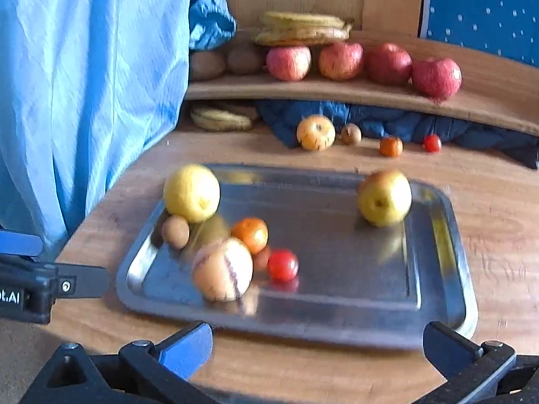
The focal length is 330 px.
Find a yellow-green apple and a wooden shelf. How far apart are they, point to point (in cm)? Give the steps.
Yellow-green apple: pixel (385, 196), depth: about 28.6 cm
Wooden shelf: pixel (510, 103), depth: about 42.7 cm
Gap across the image: about 31.3 cm
Depth gap = 42.7 - 28.6 = 14.1 cm
Total distance = sqrt(gap across the image^2 + depth gap^2) = sqrt(31.3^2 + 14.1^2) = 34.3 cm
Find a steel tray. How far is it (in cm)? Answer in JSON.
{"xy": [357, 294], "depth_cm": 26.5}
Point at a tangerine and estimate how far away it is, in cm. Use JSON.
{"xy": [391, 146], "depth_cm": 40.3}
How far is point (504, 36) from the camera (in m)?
0.383
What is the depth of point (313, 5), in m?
0.417
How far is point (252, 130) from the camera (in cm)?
46.0
